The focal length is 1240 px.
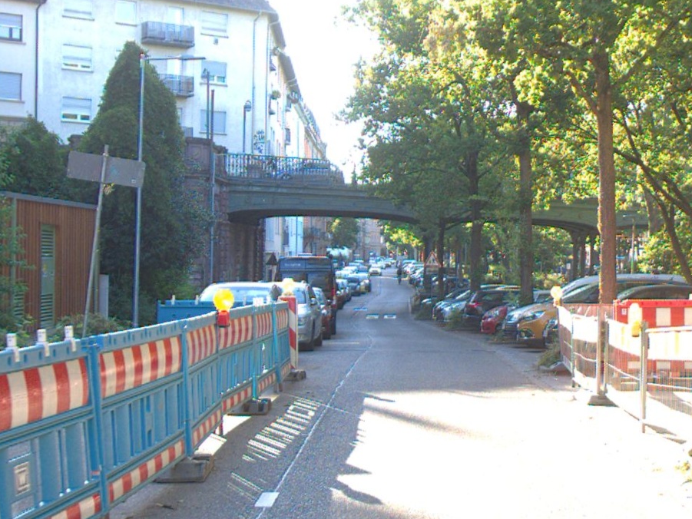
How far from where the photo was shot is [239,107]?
77995 mm

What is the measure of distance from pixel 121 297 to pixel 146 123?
5144 millimetres

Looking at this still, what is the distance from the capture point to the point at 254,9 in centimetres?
7766

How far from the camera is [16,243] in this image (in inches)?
1001

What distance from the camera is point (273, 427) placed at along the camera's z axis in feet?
39.0

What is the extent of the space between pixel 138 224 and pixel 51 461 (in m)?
27.9

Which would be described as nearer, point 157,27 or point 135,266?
point 135,266

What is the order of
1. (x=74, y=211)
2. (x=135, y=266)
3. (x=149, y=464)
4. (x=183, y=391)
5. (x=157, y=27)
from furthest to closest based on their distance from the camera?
1. (x=157, y=27)
2. (x=135, y=266)
3. (x=74, y=211)
4. (x=183, y=391)
5. (x=149, y=464)

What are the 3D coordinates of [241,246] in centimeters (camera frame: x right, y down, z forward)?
(-569, -68, 6825)

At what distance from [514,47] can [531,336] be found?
805 centimetres

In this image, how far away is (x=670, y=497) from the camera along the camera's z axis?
8.40 metres

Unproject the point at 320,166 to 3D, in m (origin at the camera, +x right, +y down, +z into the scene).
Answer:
(-1.32, -4.64, 64.92)

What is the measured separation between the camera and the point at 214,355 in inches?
437

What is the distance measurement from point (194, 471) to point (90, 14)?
6706 cm

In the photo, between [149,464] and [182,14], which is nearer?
[149,464]

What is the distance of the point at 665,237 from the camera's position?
5662cm

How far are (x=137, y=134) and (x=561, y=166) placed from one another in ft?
68.3

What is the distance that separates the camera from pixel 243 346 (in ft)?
42.6

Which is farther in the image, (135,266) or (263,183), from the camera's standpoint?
(263,183)

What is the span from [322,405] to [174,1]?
212 feet

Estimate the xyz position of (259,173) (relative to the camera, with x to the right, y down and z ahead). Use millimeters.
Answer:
(-5120, -4864, 74199)

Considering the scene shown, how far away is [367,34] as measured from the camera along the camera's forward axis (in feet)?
115

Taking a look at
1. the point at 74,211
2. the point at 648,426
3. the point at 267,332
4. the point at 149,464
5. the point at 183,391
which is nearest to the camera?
the point at 149,464
